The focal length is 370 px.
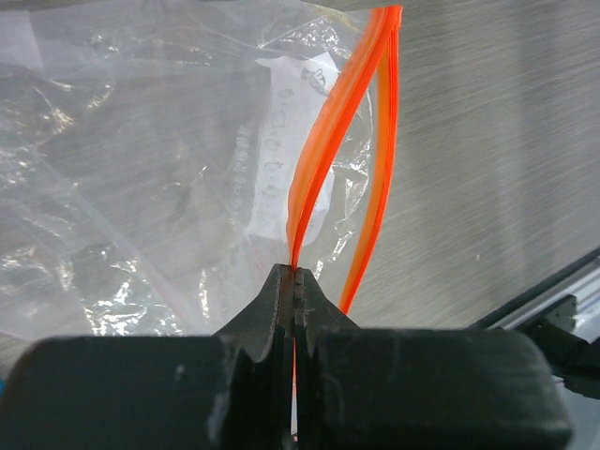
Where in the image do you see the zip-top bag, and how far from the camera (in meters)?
(141, 188), 0.290 meters

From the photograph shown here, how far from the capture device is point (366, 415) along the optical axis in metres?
0.03

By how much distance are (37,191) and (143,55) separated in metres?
0.12

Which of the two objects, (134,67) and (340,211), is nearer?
(134,67)

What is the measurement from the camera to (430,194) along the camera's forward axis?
16.44 inches

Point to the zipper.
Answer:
(324, 141)

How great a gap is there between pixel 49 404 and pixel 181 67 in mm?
295

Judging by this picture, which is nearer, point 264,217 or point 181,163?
point 181,163

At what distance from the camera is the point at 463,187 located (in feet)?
1.43

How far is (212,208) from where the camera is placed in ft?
1.04

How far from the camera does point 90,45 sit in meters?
0.26

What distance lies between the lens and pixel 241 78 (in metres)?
0.30

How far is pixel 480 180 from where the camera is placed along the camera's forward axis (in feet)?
1.46

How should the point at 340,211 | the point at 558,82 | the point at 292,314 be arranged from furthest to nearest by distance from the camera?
the point at 558,82
the point at 340,211
the point at 292,314

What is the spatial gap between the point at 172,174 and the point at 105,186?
0.163ft

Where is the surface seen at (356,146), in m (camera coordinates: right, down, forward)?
(0.054, -0.078, 0.356)

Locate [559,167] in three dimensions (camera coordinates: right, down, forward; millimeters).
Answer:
(358, -83, 505)

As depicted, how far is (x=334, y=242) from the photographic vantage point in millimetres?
370

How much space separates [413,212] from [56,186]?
1.114ft
